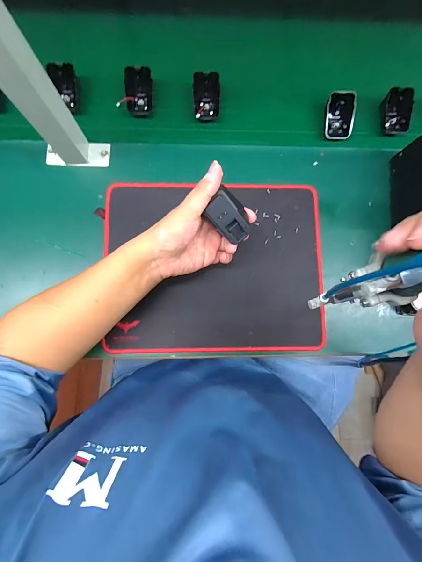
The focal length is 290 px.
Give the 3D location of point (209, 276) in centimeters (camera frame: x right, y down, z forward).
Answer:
(-0.2, -0.7, 44.8)

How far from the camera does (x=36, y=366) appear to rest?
1.088ft

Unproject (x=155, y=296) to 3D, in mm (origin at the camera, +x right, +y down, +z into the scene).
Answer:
(-85, 24, 443)

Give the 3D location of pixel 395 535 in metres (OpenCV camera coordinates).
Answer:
(0.150, 0.207, 0.235)

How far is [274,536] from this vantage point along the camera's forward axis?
0.640ft

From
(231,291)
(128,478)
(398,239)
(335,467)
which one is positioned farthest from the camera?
(231,291)

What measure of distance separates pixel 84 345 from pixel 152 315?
0.357ft

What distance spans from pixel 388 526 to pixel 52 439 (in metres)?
0.299

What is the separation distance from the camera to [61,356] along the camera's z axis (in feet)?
1.145

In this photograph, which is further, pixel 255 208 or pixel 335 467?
pixel 255 208

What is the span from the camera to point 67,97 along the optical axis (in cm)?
47.0

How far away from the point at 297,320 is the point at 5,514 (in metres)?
0.387

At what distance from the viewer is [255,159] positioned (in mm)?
473

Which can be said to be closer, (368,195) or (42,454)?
(42,454)

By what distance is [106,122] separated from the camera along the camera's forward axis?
0.517 metres

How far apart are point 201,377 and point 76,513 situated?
250 millimetres

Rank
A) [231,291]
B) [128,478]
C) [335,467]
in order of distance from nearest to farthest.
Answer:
[128,478] < [335,467] < [231,291]

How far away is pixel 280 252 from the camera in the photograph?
0.465m

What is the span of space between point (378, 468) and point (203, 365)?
0.874 feet

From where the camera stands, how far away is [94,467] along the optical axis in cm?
23.1

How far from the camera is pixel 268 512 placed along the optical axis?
0.690 ft

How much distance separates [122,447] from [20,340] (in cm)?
17.1

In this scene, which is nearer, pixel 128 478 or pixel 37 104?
pixel 128 478
